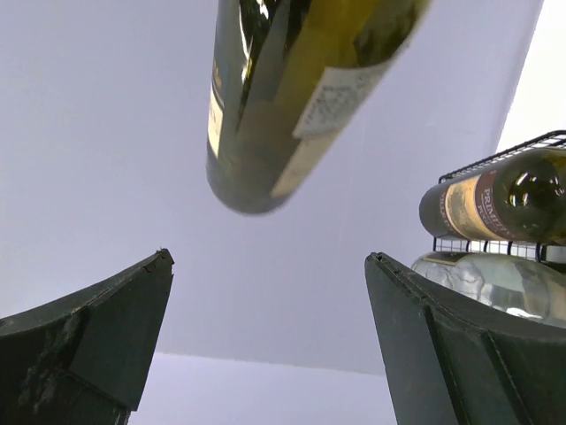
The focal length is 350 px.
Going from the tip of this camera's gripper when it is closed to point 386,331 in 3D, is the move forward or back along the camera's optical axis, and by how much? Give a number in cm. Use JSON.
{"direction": "back", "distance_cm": 2.8}

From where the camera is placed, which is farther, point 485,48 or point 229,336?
point 229,336

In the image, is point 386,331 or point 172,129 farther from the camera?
point 172,129

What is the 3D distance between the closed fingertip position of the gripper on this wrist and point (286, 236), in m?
0.52

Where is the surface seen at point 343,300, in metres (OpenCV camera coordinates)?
(0.118, 0.169, 0.701)

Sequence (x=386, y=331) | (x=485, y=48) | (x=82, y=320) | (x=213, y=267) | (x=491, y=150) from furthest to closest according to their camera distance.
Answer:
1. (x=213, y=267)
2. (x=491, y=150)
3. (x=485, y=48)
4. (x=386, y=331)
5. (x=82, y=320)

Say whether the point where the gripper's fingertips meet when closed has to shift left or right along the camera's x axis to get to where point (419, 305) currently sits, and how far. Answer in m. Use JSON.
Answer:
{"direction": "right", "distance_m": 0.042}

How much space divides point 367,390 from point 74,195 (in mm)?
692

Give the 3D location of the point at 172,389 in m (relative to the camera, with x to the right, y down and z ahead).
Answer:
(-0.212, 0.325, 0.649)

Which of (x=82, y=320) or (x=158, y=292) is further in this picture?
(x=158, y=292)

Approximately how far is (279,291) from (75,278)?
424mm

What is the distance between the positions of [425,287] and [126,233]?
67.2 cm

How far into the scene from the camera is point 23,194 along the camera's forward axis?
2.157 ft

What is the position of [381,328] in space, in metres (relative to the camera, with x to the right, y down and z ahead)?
(0.036, 0.041, 0.129)

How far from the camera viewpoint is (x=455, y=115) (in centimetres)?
58.5

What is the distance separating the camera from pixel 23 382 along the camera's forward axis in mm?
64

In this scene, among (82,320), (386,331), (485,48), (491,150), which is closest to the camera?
(82,320)

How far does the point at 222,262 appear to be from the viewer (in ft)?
2.25

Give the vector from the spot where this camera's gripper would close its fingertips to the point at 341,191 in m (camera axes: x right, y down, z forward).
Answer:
(0.109, -0.065, 0.484)

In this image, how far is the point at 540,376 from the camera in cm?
5.2

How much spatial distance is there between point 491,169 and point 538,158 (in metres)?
0.04

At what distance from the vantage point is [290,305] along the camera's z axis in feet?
2.32

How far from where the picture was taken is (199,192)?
64.3cm

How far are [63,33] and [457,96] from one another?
662 millimetres

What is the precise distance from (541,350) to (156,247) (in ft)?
2.28

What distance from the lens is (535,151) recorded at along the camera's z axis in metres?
0.27

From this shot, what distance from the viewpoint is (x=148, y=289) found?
0.12 m
